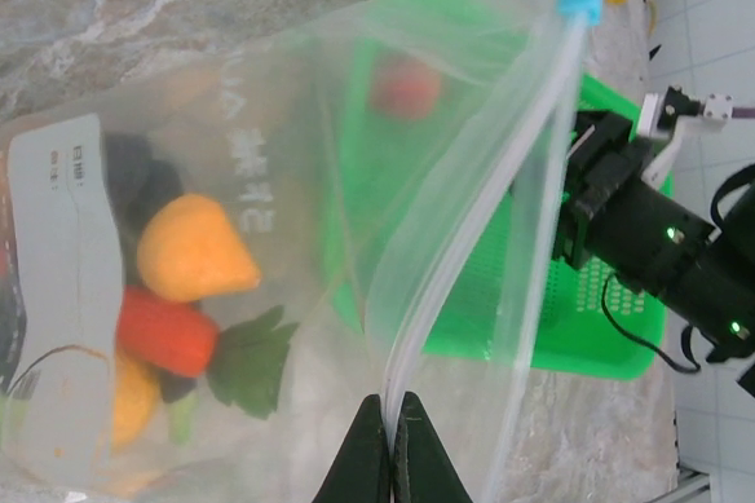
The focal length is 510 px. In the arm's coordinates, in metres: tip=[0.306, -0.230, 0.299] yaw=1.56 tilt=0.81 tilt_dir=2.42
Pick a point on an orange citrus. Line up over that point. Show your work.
Orange citrus: at (191, 247)
Spot straight below the gripper: (148, 334)
Gap right in the picture ≈ 0.022 m
Gap up in the picture ≈ 0.055 m
Picture right, in the arm's axes = (cos(yaw), sin(yaw)) = (cos(1.56), sin(1.56)) = (0.011, 1.000)
Picture up, in the arm's axes = (-sin(yaw), cos(yaw)) = (-1.000, 0.011)
Move = gap right * picture right + gap up * picture up = 0.022 * (0.011, 1.000) + 0.055 * (-1.000, 0.011) = (-0.055, 0.023) m
Target = tip + move = (0.306, -0.230) + (-0.055, 0.023) = (0.251, -0.207) m
Distance to move = sqrt((-0.055)^2 + 0.023^2) = 0.060 m
Already lined up (within 0.02 m)? 0.060 >= 0.02, so no
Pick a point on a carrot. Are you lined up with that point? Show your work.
Carrot: at (166, 331)
Spot straight below the gripper: (148, 334)
Gap right in the picture ≈ 0.011 m
Gap up in the picture ≈ 0.001 m
Picture right, in the arm's axes = (cos(yaw), sin(yaw)) = (cos(1.56), sin(1.56)) = (0.011, 1.000)
Picture up, in the arm's axes = (-sin(yaw), cos(yaw)) = (-1.000, 0.011)
Move = gap right * picture right + gap up * picture up = 0.011 * (0.011, 1.000) + 0.001 * (-1.000, 0.011) = (-0.001, 0.011) m
Target = tip + move = (0.306, -0.230) + (-0.001, 0.011) = (0.305, -0.219) m
Distance to move = sqrt((-0.001)^2 + 0.011^2) = 0.011 m
Lined up (within 0.02 m)? 0.011 < 0.02, so yes
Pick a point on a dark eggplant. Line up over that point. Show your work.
Dark eggplant: at (140, 172)
Spot straight below the gripper: (148, 334)
Gap right in the picture ≈ -0.006 m
Gap up in the picture ≈ 0.106 m
Picture right, in the arm's axes = (cos(yaw), sin(yaw)) = (cos(1.56), sin(1.56)) = (0.011, 1.000)
Picture up, in the arm's axes = (-sin(yaw), cos(yaw)) = (-1.000, 0.011)
Move = gap right * picture right + gap up * picture up = -0.006 * (0.011, 1.000) + 0.106 * (-1.000, 0.011) = (-0.106, -0.005) m
Target = tip + move = (0.306, -0.230) + (-0.106, -0.005) = (0.200, -0.235) m
Distance to move = sqrt((-0.106)^2 + (-0.005)^2) = 0.106 m
Already lined up (within 0.02 m)? 0.106 >= 0.02, so no
